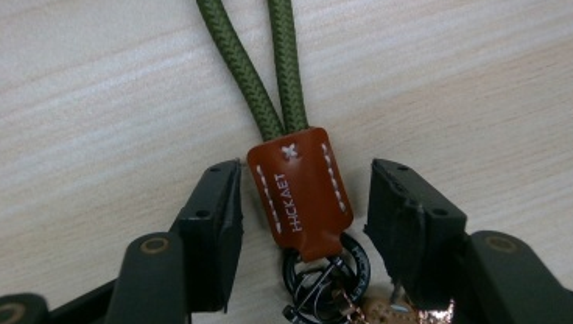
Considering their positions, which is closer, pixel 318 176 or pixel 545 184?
pixel 318 176

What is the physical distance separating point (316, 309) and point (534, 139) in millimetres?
94

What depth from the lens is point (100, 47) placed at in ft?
0.330

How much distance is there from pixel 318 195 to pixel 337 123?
26 millimetres

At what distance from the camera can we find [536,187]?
0.119 metres

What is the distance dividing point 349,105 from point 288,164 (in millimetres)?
30

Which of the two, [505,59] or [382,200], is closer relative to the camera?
[382,200]

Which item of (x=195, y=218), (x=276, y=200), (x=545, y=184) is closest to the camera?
(x=195, y=218)

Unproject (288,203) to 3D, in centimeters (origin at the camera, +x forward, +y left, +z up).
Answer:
(9.9, -0.1, -1.2)

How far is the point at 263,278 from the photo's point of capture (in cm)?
11.2

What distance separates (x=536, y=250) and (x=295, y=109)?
10.1 cm

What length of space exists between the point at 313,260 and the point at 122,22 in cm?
9.5

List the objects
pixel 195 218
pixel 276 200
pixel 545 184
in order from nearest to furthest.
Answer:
pixel 195 218 < pixel 276 200 < pixel 545 184

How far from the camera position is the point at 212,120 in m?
0.106

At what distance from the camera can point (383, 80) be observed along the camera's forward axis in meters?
0.110

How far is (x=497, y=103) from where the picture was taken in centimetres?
11.5

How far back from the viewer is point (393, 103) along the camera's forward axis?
11.1 centimetres

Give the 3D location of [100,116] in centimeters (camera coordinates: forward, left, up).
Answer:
(10.2, 5.7, 1.4)

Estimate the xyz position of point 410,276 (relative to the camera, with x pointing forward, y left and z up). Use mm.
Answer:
(73, -27, -25)

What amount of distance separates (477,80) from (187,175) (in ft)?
0.329

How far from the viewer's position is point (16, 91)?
99mm

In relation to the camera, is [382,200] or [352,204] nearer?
[382,200]

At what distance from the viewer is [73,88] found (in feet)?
0.331
